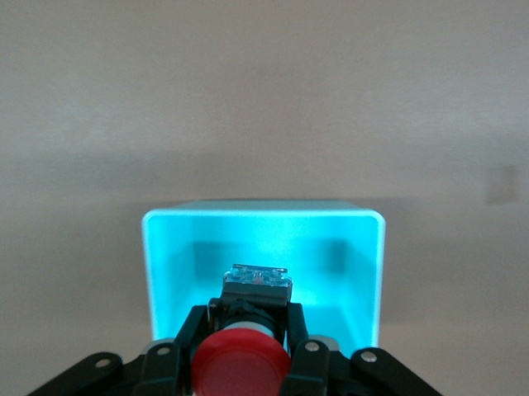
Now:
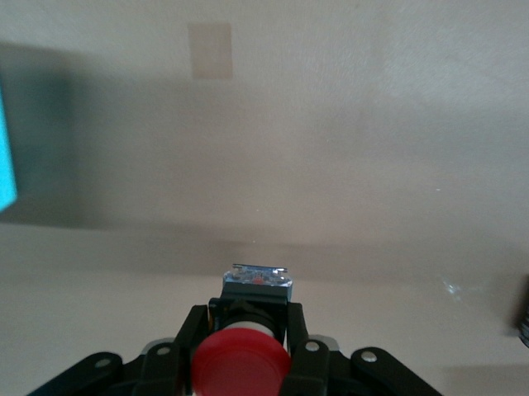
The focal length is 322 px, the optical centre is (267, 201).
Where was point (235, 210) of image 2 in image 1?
[517, 302]
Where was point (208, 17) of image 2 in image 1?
[502, 164]
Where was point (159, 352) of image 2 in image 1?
on the gripper
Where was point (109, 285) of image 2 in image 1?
hidden
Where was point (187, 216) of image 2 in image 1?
[476, 310]
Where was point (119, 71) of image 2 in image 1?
[433, 208]
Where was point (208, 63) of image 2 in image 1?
[500, 195]
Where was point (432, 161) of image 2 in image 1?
out of view
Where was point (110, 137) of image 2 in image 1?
[421, 255]
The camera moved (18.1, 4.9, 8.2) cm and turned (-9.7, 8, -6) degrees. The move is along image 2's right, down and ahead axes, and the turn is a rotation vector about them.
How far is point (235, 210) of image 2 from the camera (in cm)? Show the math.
In image 1: (517, 302)
Lens distortion: small
With the camera's turn undone = (517, 302) rotated by (9.7, -8, 6) degrees = (436, 259)
Disparity in x = 436 − 235 = 201 px
Pixels from centre = 436 − 267 = 169 px
Depth = (focal length × move right − pixels from centre × move ahead) ÷ disparity = (322 × 18.1 − 169 × 8.2) ÷ 201 = (5828.2 − 1385.8) ÷ 201 = 4442.4 ÷ 201 = 22.1 cm
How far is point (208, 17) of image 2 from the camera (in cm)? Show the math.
In image 1: (502, 164)
Lens distortion: small
With the camera's turn undone = (502, 164) rotated by (9.7, -8, 6) degrees = (449, 134)
Disparity in x = 449 − 208 = 241 px
Pixels from centre = 449 − 267 = 182 px
Depth = (focal length × move right − pixels from centre × move ahead) ÷ disparity = (322 × 18.1 − 182 × 8.2) ÷ 241 = (5828.2 − 1492.4) ÷ 241 = 4335.8 ÷ 241 = 18.0 cm
